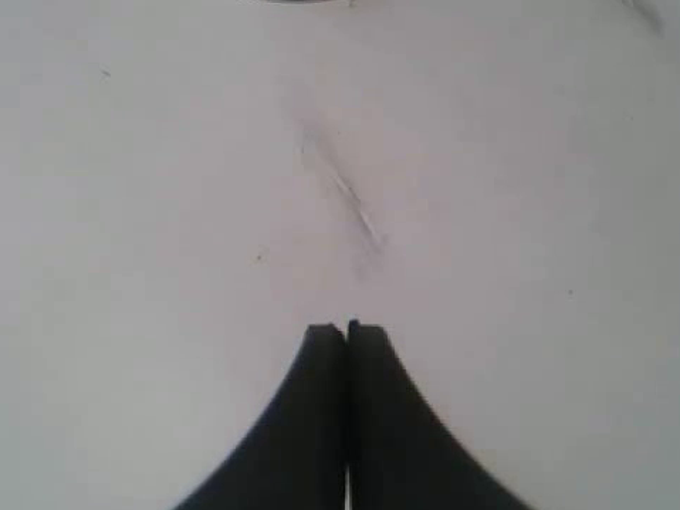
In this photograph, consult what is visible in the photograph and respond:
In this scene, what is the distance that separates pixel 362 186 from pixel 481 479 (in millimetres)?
295

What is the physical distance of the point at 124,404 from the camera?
1.215 ft

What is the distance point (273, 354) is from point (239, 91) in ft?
0.473

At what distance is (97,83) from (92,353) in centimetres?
15.2

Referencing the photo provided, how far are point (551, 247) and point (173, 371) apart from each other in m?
0.201

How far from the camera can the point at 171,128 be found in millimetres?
386

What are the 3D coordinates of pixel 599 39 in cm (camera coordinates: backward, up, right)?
(-35.5, 11.1, 13.4)

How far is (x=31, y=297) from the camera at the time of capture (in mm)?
385

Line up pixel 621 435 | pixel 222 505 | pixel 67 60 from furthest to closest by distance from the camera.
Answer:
1. pixel 67 60
2. pixel 621 435
3. pixel 222 505

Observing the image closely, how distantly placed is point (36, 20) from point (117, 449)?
0.250 m

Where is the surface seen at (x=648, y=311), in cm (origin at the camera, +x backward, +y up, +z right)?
(-33.6, -2.6, 14.5)

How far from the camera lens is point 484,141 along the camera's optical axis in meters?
0.358

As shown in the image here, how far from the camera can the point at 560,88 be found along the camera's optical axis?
35.5 centimetres

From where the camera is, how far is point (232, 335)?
0.366 m

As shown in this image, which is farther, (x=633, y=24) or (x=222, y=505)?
(x=633, y=24)

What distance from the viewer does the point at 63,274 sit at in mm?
384

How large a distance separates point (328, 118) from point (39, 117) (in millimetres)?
170

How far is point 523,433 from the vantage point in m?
0.338

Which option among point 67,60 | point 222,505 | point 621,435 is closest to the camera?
point 222,505

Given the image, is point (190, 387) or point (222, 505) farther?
point (190, 387)

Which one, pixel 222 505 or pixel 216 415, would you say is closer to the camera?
pixel 222 505

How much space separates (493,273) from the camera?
34.9 centimetres

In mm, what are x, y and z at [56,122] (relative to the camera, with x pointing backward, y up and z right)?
(-397, 76, -163)
